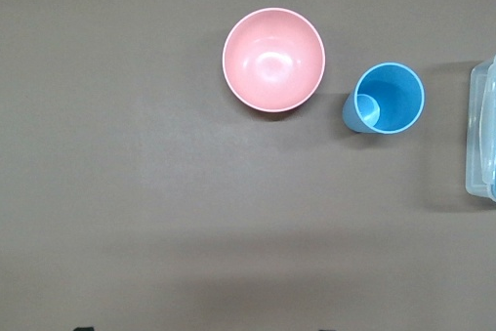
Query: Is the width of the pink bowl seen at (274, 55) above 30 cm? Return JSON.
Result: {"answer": false}
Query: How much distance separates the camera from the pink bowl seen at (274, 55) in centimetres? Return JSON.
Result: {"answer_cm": 53.3}
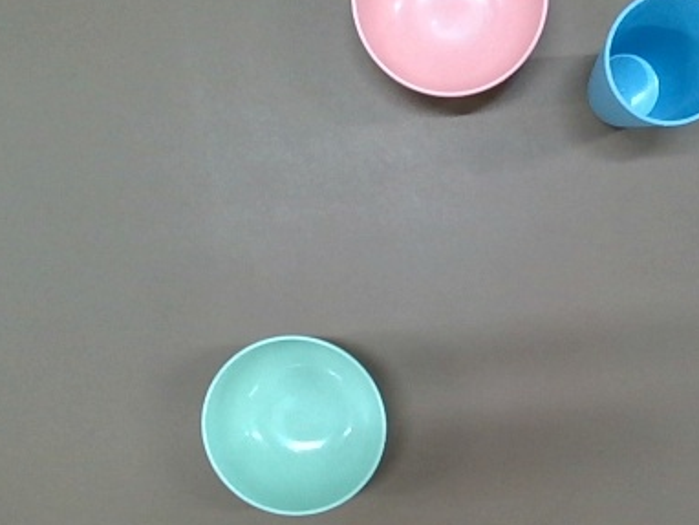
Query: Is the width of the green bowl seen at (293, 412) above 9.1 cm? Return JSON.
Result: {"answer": true}
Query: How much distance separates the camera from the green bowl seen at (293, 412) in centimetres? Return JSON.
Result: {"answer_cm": 55.6}
